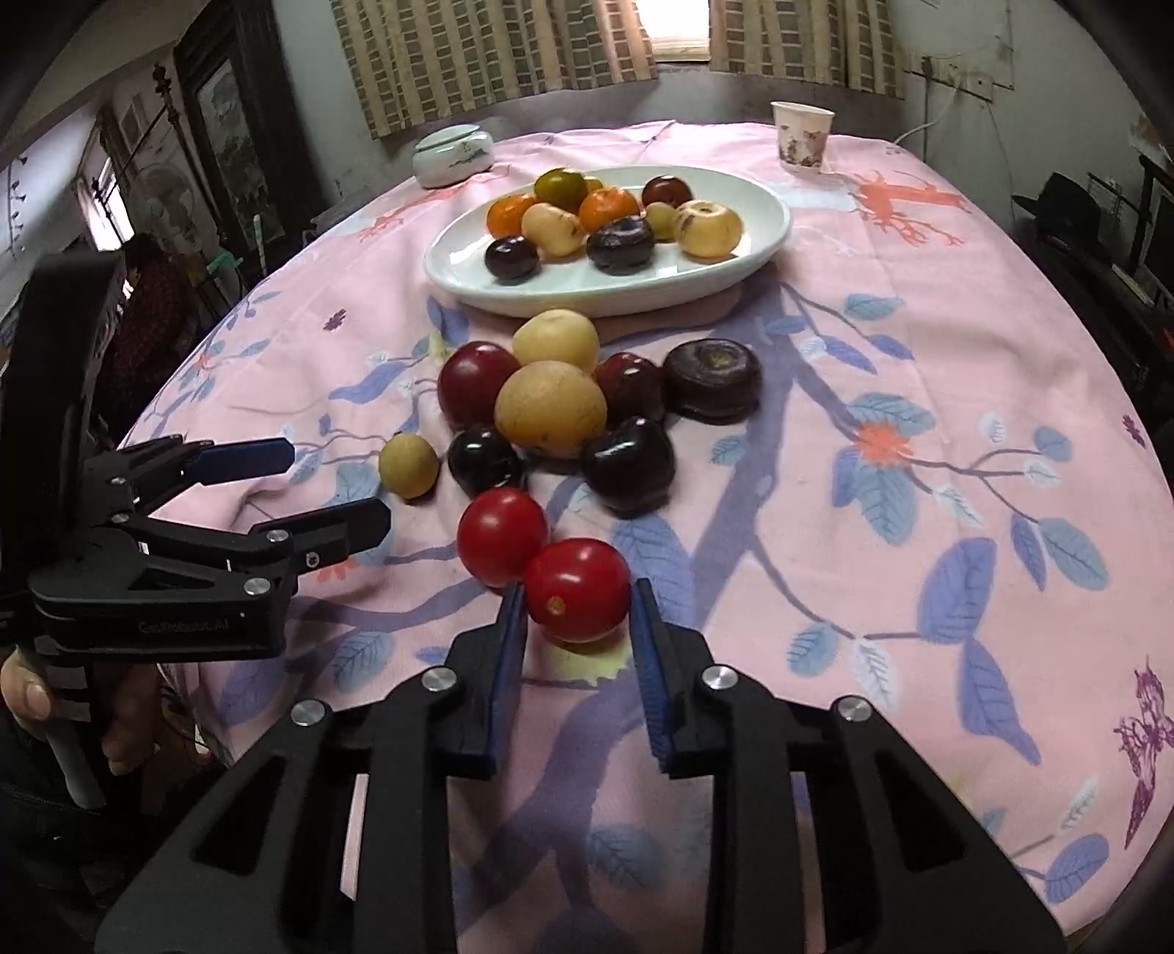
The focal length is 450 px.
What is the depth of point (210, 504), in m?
0.206
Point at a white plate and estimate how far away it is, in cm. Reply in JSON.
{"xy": [454, 260], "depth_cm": 29.9}
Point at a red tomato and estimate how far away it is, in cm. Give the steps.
Position in the image: (580, 581)
Edges: (577, 539), (577, 642)
Span in the image = 642 - 539 = 103 px
Physical span ≈ 2.8 cm
Distance from the camera = focal length · physical span / span in the image = 450 · 2.8 / 103 = 12.2 cm
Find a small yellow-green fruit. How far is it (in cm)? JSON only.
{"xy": [409, 465], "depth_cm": 17.2}
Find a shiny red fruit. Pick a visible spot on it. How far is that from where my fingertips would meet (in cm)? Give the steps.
Where the fingertips would meet: at (584, 604), depth ≈ 12.9 cm
Shiny red fruit: at (470, 379), depth ≈ 17.7 cm
Forward = object depth - fingertip depth = 17.7 - 12.9 = 4.8 cm
Right of the fingertips ≈ -4.6 cm
Down from the fingertips ≈ -7.8 cm
Distance = √(forward² + right² + down²) = √(4.8² + (-4.6)² + (-7.8)²) = 10.2 cm
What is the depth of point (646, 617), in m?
0.099
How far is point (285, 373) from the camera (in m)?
0.290
